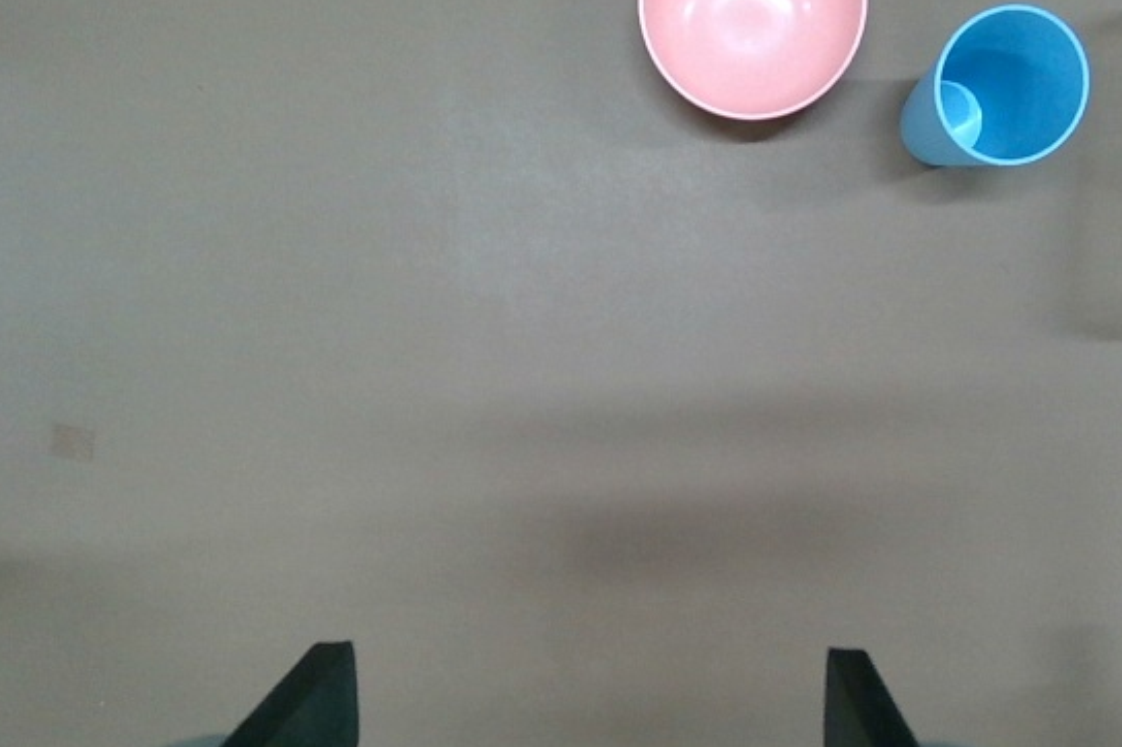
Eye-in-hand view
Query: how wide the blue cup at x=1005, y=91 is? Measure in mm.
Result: 89 mm
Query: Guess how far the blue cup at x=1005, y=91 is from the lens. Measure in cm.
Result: 49 cm
